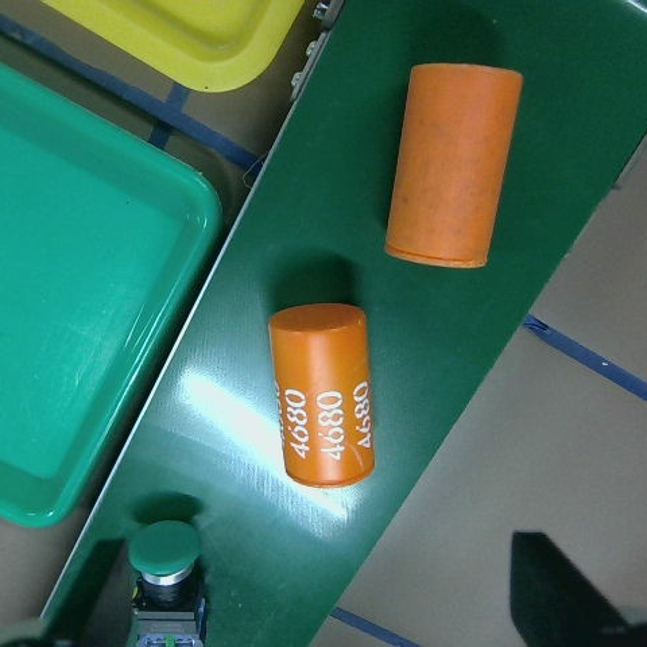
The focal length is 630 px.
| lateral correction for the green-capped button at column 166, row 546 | Left |
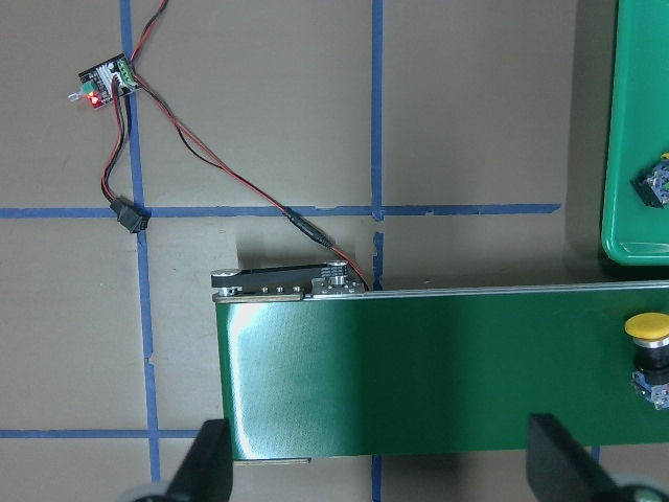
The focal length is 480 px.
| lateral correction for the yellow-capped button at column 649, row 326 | Right |
